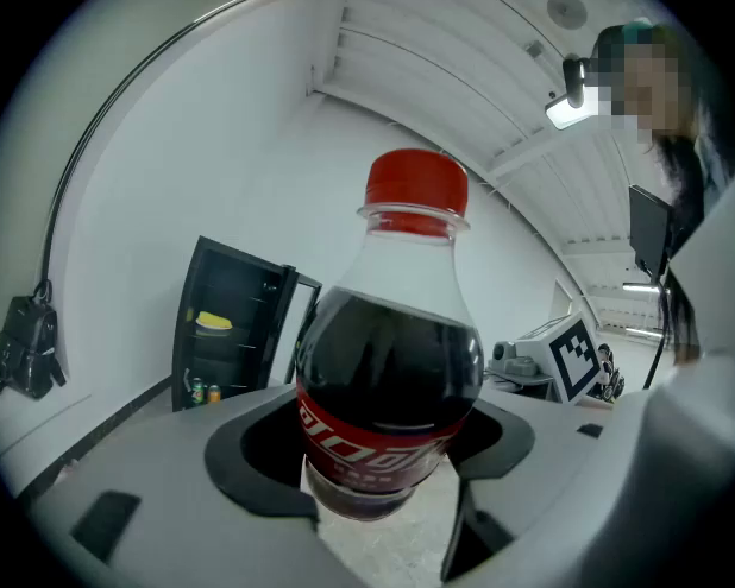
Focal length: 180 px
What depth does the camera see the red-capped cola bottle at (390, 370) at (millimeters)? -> Somewhere near 73 millimeters.
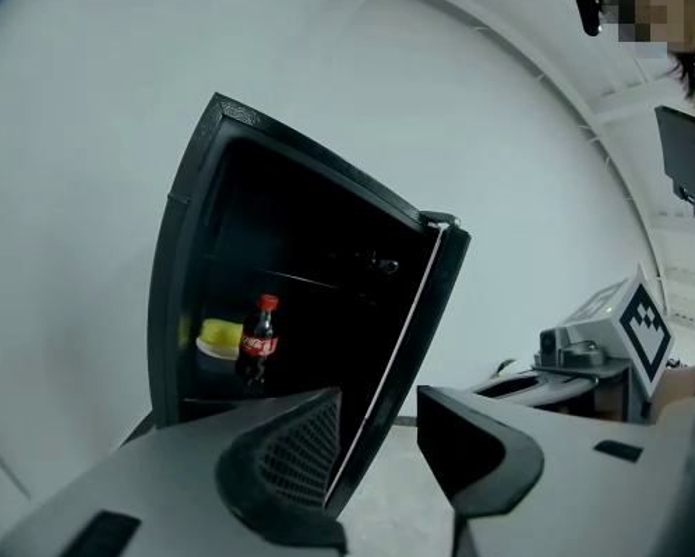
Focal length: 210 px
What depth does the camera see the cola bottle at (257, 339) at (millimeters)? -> Somewhere near 324 millimeters.
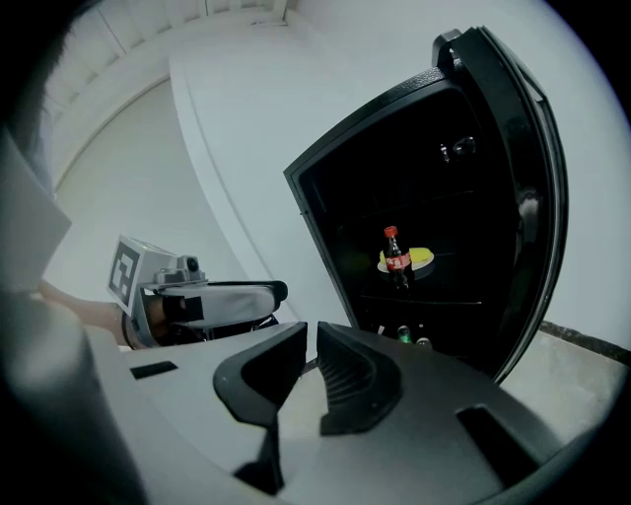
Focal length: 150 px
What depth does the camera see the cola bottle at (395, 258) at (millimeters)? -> Somewhere near 315 millimeters.
